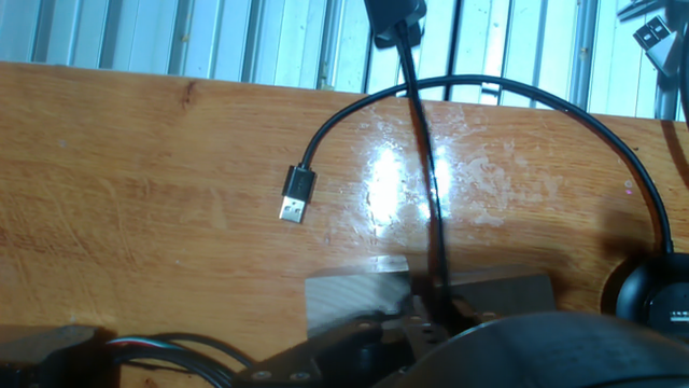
What's the depth of the spot at pixel (96,69) in this frame? Tell me briefly.
Answer:
Looks like 29.3 centimetres.
From the camera's point of view, is the spot at pixel (181,229) more than 10 centimetres away?
Answer:
yes
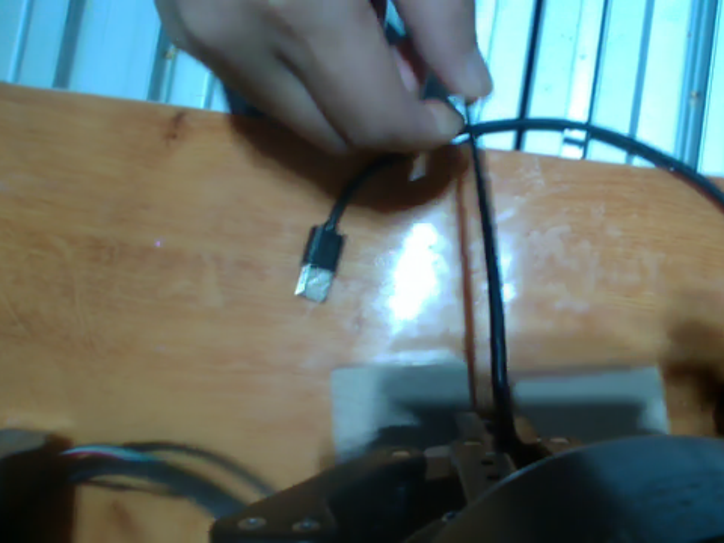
What's the depth of the spot at pixel (0,41) in this frame? Tell me briefly.
Answer:
Looks like 31.6 centimetres.
From the camera's point of view, is the spot at pixel (9,267) more than 49 centimetres away?
Answer:
no
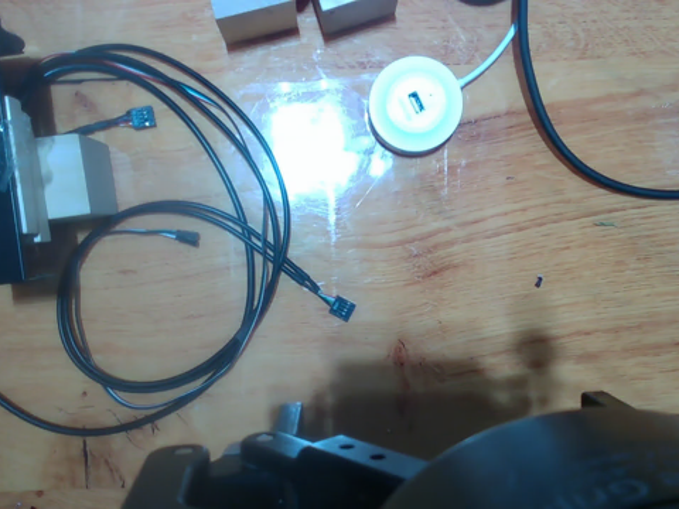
What's the depth of the spot at pixel (150,297) in this frame? Tell me briefly.
Answer:
Looks like 42.5 centimetres.
From the camera's point of view, is the spot at pixel (169,153) more than 70 centimetres away?
Answer:
no
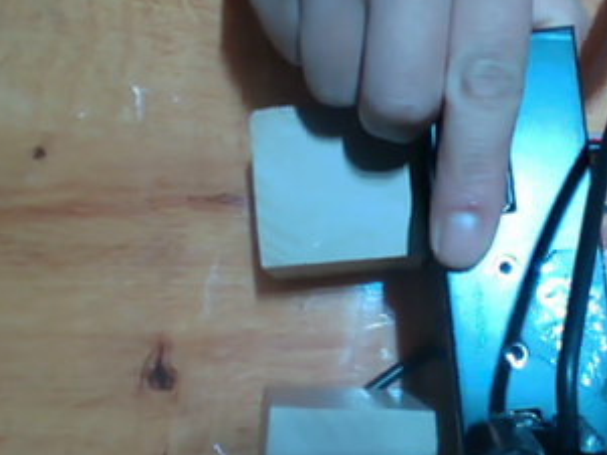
What's the depth of the spot at pixel (450,111) in this frame? Tell me briefly.
Answer:
Looks like 22.1 centimetres.
From the camera's point of view, is the spot at pixel (271,137) more than 70 centimetres away?
Answer:
no
